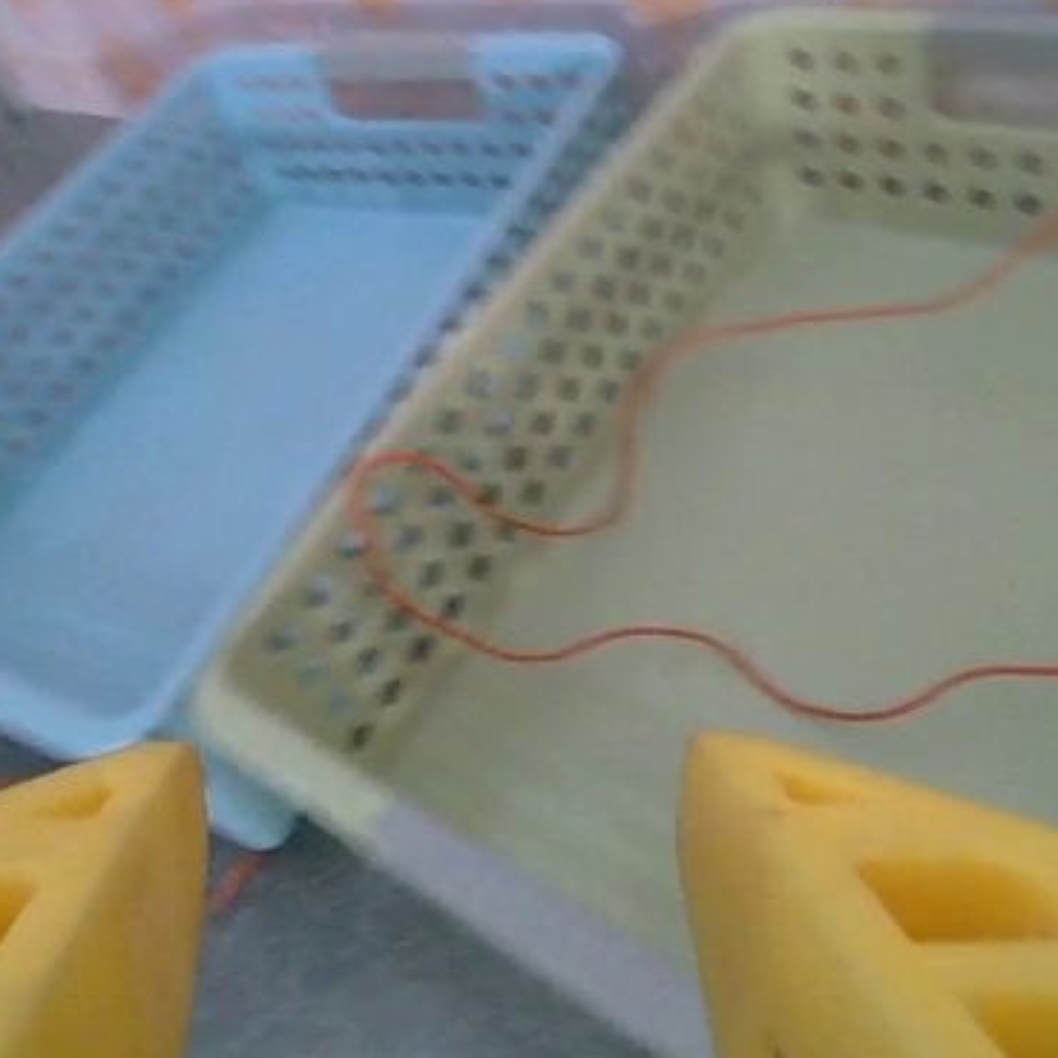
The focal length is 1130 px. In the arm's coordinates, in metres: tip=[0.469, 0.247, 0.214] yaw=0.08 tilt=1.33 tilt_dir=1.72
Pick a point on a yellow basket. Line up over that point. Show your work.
Yellow basket: at (656, 288)
Spot straight below the gripper: below the picture
Gap right in the picture ≈ 0.031 m
Gap up in the picture ≈ 0.248 m
Picture right, in the arm's axes = (cos(yaw), sin(yaw)) = (cos(0.08), sin(0.08)) = (0.997, 0.080)
Picture up, in the arm's axes = (-sin(yaw), cos(yaw)) = (-0.080, 0.997)
Move = gap right · picture right + gap up · picture up = 0.031 · (0.997, 0.080) + 0.248 · (-0.080, 0.997) = (0.011, 0.250) m
Target = tip + move = (0.469, 0.247) + (0.011, 0.250) = (0.480, 0.497) m
Distance to move = √(0.011² + 0.250²) = 0.250 m
Lined up already (within 0.02 m)? 0.250 ≥ 0.02, so no
